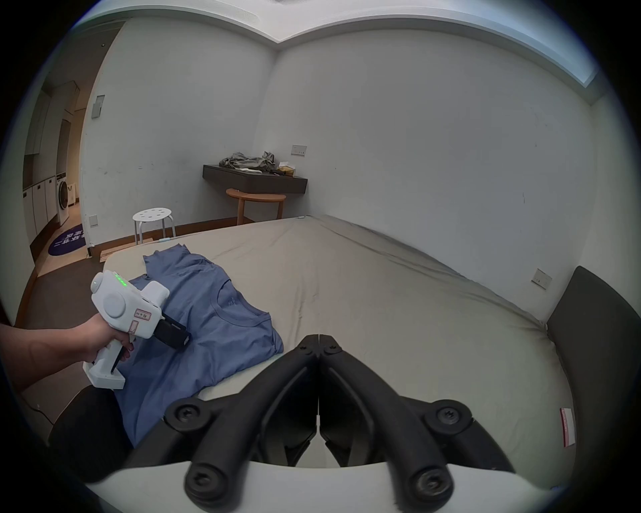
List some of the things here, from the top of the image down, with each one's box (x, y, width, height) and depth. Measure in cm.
1. gray crumpled cloth: [219, 152, 57, 21]; 156.6 cm
2. dark floating desk: [202, 165, 105, 29]; 134.1 cm
3. wooden stool: [226, 188, 60, 37]; 110.2 cm
4. blue t-shirt: [115, 244, 168, 202]; 36.2 cm

